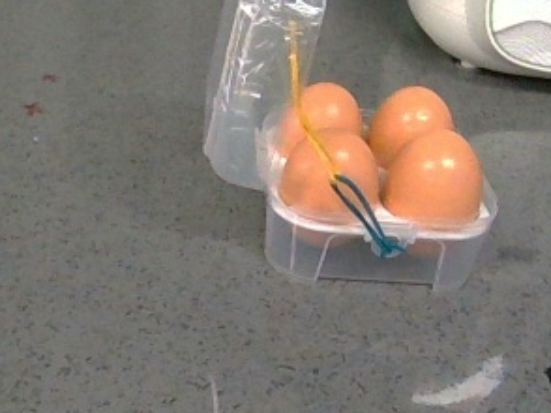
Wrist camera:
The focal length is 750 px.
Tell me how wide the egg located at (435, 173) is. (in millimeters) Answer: 40 mm
